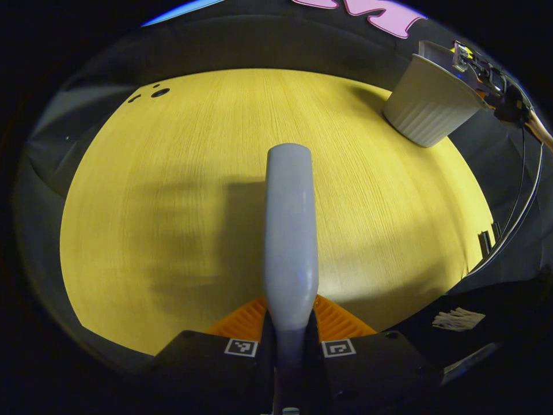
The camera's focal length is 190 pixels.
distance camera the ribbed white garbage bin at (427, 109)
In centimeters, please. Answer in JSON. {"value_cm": 22.0}
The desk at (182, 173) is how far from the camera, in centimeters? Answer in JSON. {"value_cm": 20.2}
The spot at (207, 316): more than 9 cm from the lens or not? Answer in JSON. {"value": true}
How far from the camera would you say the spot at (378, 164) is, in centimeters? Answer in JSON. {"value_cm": 25.1}
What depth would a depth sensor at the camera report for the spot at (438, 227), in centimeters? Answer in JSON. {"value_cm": 21.6}
